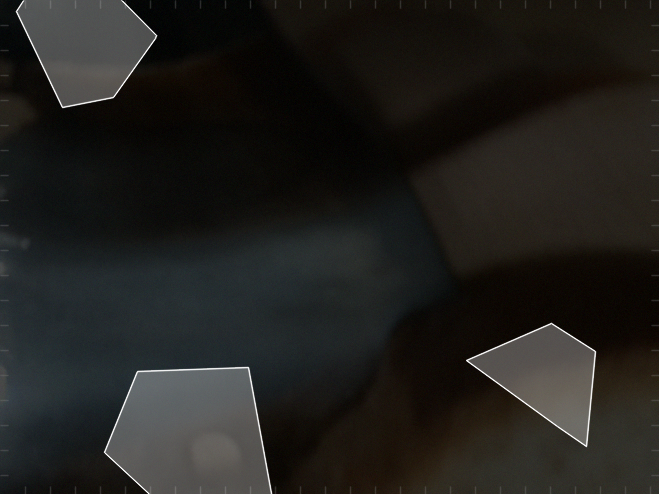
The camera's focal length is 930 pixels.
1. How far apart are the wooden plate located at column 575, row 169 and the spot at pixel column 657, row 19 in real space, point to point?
It comes to 4.1cm.
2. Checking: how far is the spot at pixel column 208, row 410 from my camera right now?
The depth is 7.6cm.
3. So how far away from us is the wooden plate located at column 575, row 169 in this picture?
It's roughly 7.1cm from the lens.
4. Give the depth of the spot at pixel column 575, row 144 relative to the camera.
That's 7.1cm.
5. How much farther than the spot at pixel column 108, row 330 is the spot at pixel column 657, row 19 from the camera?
The spot at pixel column 657, row 19 is 2.8cm farther back.
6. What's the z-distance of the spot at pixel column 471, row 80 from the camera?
I'd say 8.1cm.
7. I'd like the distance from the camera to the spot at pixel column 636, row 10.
About 10.3cm from the camera.
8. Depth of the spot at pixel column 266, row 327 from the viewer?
7.6cm or so.
